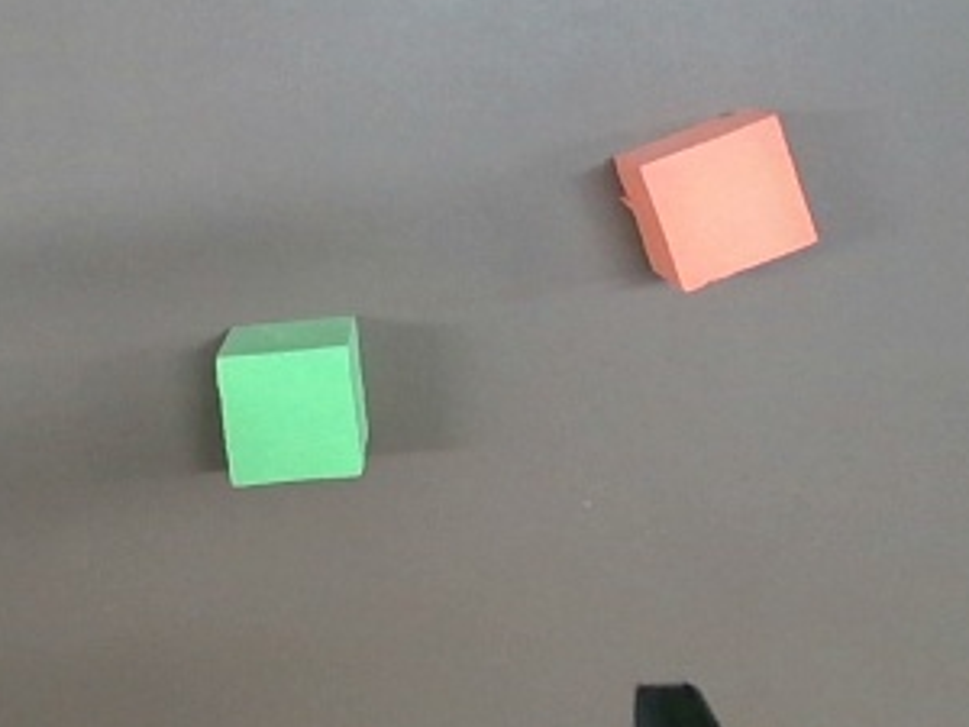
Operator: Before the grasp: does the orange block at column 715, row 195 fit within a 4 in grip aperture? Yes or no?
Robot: yes
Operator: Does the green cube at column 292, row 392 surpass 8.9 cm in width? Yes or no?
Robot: no
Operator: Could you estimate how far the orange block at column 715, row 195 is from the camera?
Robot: approx. 52.9 cm
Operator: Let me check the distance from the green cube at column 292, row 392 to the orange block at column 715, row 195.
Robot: approx. 20.0 cm
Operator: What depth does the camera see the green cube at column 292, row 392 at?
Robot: approx. 54.9 cm
